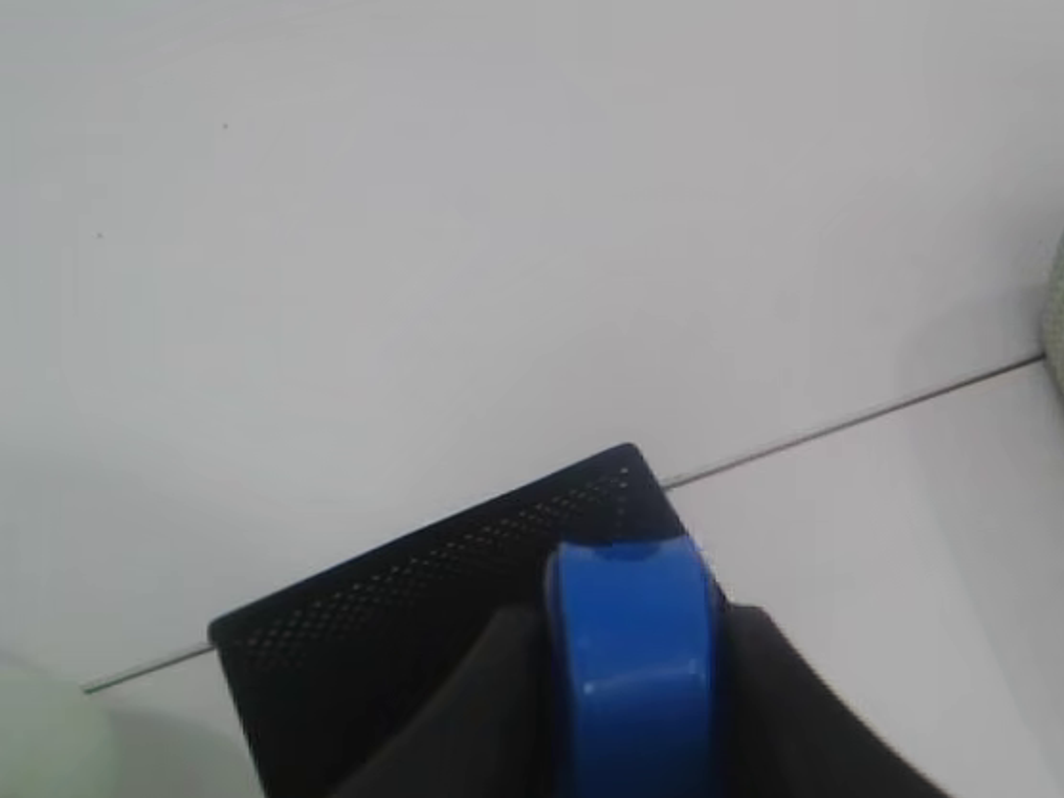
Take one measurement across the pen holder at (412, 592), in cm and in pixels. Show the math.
Real size ≈ 6.8 cm
Edge pixels: (243, 730), (610, 448)
Size in pixels = √((610 − 243)² + (730 − 448)²) = 463 px
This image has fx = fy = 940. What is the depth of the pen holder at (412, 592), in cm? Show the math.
Distance from the camera = focal length × real size ÷ size in pixels = 940 × 6.8 ÷ 463 = 13.8 cm
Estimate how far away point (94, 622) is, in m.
0.24
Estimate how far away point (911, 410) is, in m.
0.29
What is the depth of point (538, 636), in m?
0.11
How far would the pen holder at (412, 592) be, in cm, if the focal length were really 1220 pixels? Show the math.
Distance from the camera = focal length × real size ÷ size in pixels = 1220 × 6.8 ÷ 463 = 17.9 cm
